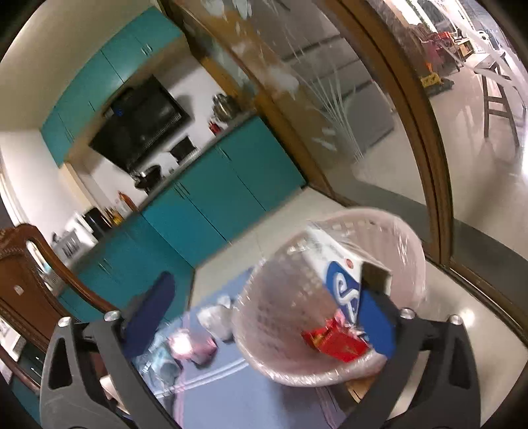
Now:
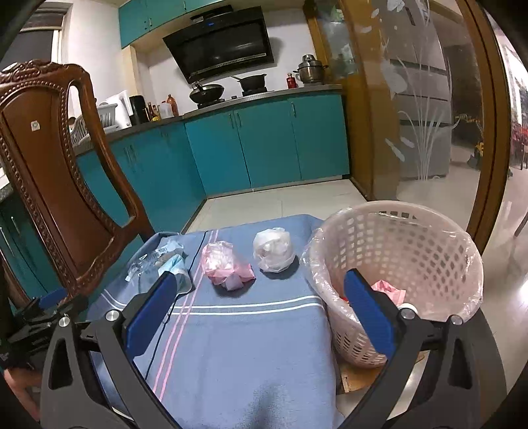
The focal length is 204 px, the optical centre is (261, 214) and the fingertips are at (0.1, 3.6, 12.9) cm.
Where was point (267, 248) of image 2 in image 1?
[207, 325]
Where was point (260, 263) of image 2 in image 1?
[213, 335]
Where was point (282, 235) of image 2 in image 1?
[213, 311]
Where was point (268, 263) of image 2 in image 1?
[215, 335]
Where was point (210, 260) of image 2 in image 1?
[175, 348]
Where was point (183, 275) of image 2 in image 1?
[170, 363]
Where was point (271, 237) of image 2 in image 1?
[206, 315]
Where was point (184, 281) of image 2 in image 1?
[174, 366]
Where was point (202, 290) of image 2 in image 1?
[188, 369]
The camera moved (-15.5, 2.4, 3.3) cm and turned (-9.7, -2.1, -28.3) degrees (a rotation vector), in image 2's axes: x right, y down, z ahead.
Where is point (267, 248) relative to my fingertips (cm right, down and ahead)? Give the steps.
Match in image 1: (207, 325)
Lens distortion: too large to triangulate
Depth by eye ≈ 29.7 cm
Right of the camera = (x - centre x) * depth / focal length = (267 - 261) * 29.7 / 204 = 0.9 cm
Down from the camera = (y - centre y) * depth / focal length = (248 - 214) * 29.7 / 204 = 5.0 cm
Offset = (right, down, depth) - fingertips = (0.9, 5.0, 29.7) - (0.1, 3.6, 12.9) = (0.8, 1.4, 16.8) cm
Between the fingers? no
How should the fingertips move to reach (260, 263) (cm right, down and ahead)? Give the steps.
Match in image 1: (213, 335)
Lens distortion: too large to triangulate
Depth by eye ≈ 31.8 cm
Right of the camera ≈ -0.1 cm
Down from the camera ≈ 7.8 cm
Offset = (right, down, depth) - fingertips = (-0.1, 7.8, 31.8) - (0.1, 3.6, 12.9) = (-0.2, 4.2, 18.9) cm
Between the fingers? no
